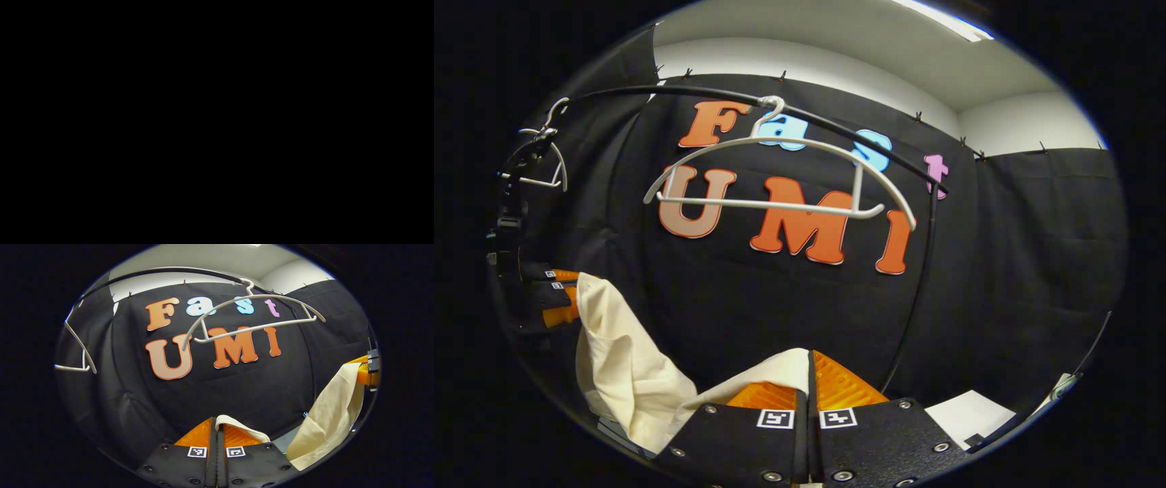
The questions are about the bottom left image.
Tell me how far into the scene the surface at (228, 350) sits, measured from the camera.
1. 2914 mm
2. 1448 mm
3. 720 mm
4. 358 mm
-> 3
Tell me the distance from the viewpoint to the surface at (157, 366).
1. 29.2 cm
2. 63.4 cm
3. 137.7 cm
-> 2
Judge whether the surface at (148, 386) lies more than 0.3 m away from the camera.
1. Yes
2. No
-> 1
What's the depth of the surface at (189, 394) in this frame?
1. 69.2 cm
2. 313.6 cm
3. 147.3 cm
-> 1
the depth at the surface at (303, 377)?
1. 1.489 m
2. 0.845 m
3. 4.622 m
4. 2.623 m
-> 2
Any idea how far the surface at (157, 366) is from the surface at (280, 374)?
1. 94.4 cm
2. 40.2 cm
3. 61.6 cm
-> 1
